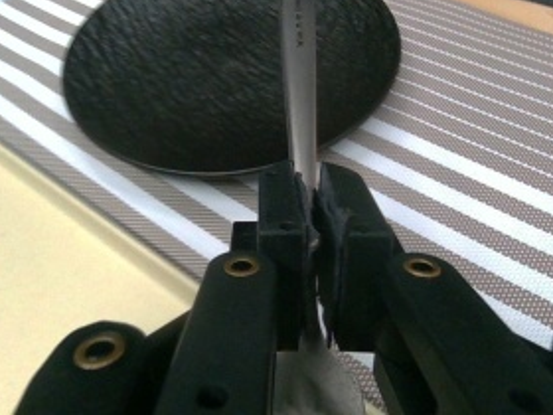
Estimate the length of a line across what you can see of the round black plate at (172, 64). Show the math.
Real size: about 20.2 cm
Opposite edges: (73, 114), (387, 9)
Size in the image = sqrt((387 - 73)^2 + (114 - 9)^2) = 331 px
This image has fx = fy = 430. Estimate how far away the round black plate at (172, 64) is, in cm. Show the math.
Depth = focal length * real size / size in the image = 430 * 20.2 / 331 = 26.2 cm
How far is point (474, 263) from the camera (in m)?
0.198
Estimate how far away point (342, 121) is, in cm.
22.3
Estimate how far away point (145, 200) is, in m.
0.231
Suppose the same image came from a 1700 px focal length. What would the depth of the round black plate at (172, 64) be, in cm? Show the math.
Depth = focal length * real size / size in the image = 1700 * 20.2 / 331 = 103.7 cm
